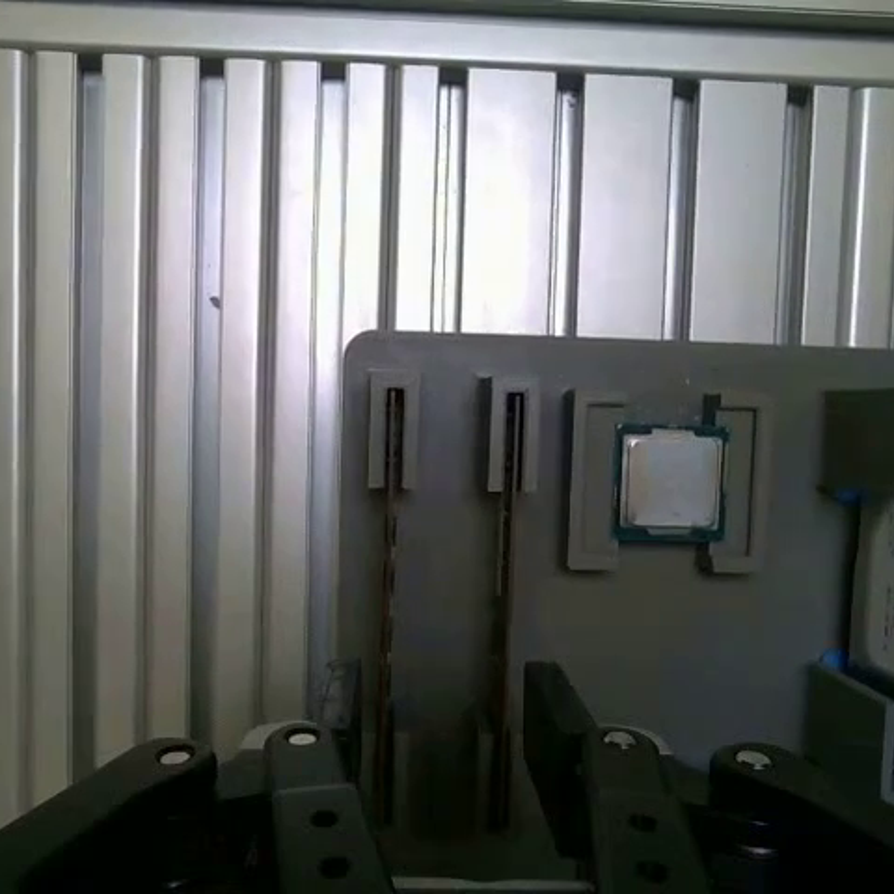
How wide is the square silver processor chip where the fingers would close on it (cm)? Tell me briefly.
It measures about 3.3 cm.

